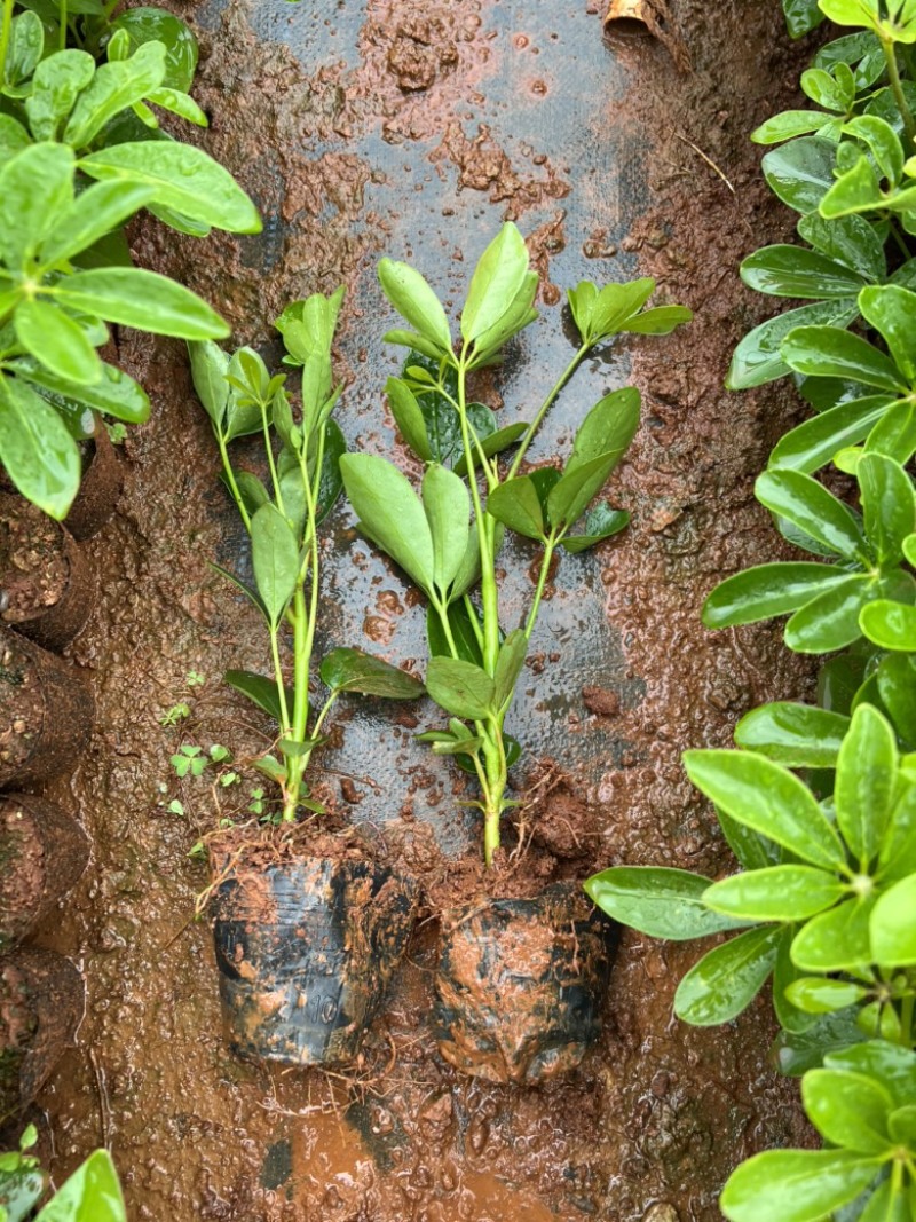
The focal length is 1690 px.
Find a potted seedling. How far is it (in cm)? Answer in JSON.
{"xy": [475, 645], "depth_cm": 88.0}
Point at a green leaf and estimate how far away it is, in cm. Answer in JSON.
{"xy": [179, 181], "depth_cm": 70.6}
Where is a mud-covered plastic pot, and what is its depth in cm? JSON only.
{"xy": [309, 955], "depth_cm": 83.5}
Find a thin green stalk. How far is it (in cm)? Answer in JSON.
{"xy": [545, 411], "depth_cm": 92.5}
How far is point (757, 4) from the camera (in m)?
0.931
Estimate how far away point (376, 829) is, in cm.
90.4
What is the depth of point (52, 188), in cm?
64.2
